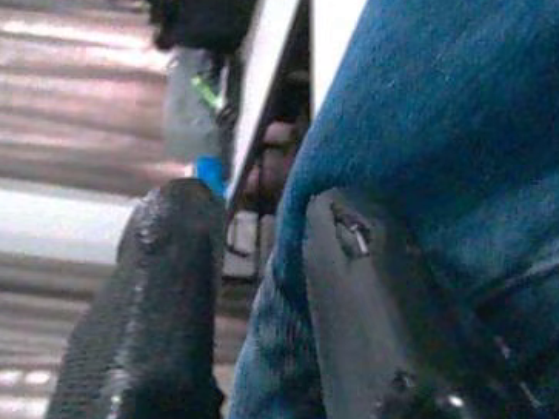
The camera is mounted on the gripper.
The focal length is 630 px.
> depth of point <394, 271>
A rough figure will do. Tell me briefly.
Close to 0.07 m.
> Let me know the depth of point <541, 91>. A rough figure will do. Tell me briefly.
That's 0.10 m.
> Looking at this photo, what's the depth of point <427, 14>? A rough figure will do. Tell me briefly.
I'd estimate 0.10 m.
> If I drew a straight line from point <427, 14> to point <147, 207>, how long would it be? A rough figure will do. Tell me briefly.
My estimate is 0.05 m.
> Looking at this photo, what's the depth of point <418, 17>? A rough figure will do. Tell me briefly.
0.10 m or so.
